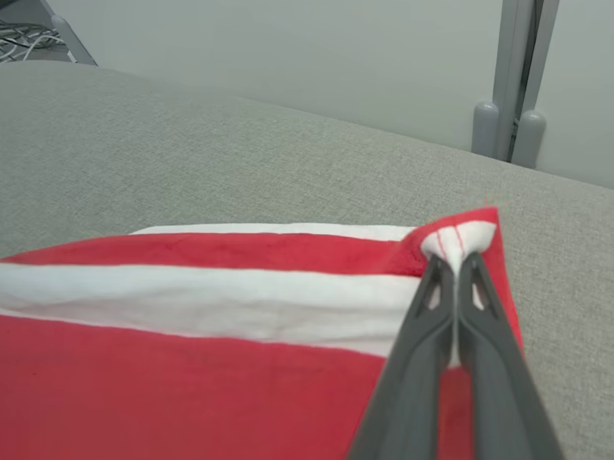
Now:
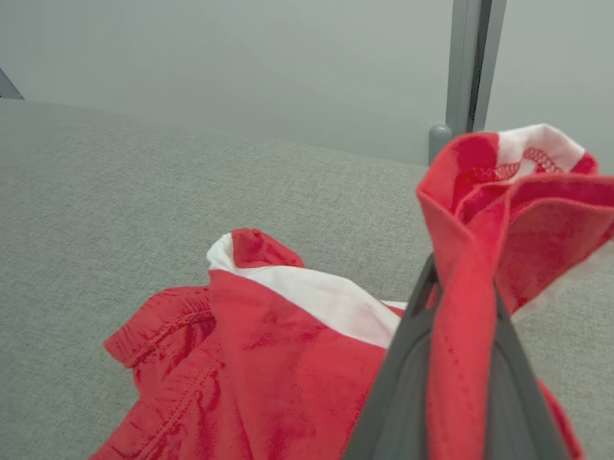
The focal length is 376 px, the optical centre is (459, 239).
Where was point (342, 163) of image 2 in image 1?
[364, 141]
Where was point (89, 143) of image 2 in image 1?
[119, 108]
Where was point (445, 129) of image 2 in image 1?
[492, 107]
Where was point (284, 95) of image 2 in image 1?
[329, 65]
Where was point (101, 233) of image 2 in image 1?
[108, 203]
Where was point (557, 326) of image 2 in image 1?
[584, 358]
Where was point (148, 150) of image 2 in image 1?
[172, 118]
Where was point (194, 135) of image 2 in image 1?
[220, 104]
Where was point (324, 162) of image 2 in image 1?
[346, 138]
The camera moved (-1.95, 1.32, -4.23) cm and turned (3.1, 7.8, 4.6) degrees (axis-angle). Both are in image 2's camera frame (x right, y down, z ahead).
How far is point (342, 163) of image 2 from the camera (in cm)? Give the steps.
In image 1: (364, 141)
Lens distortion: small
Without the rotation = (364, 141) rotated by (-3.1, -7.8, -4.6) degrees = (302, 169)
Disparity in x = 302 - 342 = -40 px
Pixels from centre = 302 - 459 = -157 px
Depth = (focal length * move right - pixels from centre * move ahead) / disparity = (376 * (-1.95) - (-157) * (-4.23)) / (-40) = (-733.2 - 664.11) / (-40) = -1397.31 / (-40) = 34.9 cm
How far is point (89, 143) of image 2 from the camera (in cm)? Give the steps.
In image 1: (119, 108)
Lens distortion: too large to triangulate
Depth: about 33.8 cm
